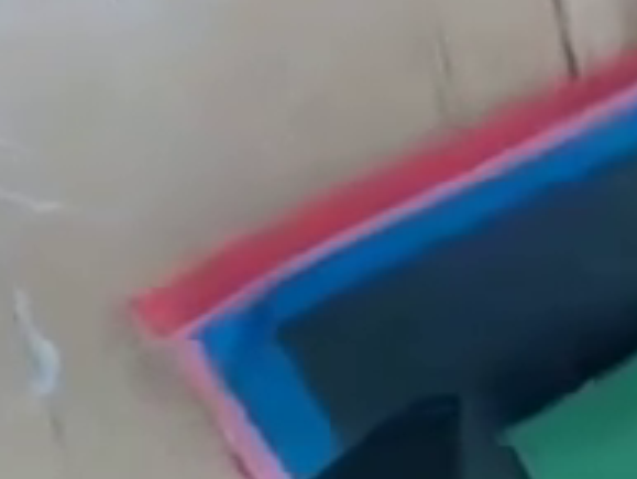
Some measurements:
What's the depth to the surface at (496, 130)? Give it in inches. Tell me briefly. Roughly 4 inches from the viewpoint.
Tell me how far into the scene the surface at (305, 308) sits, measured from the camera. Give it in inches. Answer in a sentence. I'd say 4 inches.
Using depth, how far is the surface at (24, 381) from the surface at (146, 160)? Give it in inches. Tell me briefly. About 1 inch.
